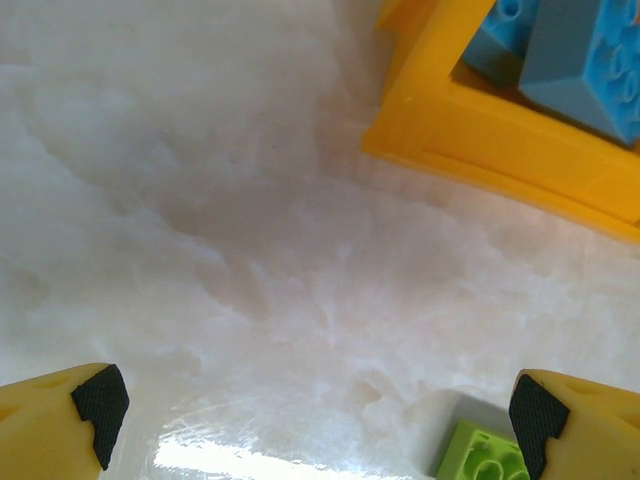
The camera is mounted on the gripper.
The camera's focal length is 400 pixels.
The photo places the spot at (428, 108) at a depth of 10.7 centimeters.
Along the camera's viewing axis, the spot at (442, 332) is 15.8 centimeters out.
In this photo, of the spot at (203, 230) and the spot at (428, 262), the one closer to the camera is the spot at (203, 230).
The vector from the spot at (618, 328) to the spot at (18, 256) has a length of 24.3 centimeters.
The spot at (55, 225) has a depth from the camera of 12.4 centimeters.
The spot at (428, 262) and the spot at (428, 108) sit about 6.7 centimeters from each other.
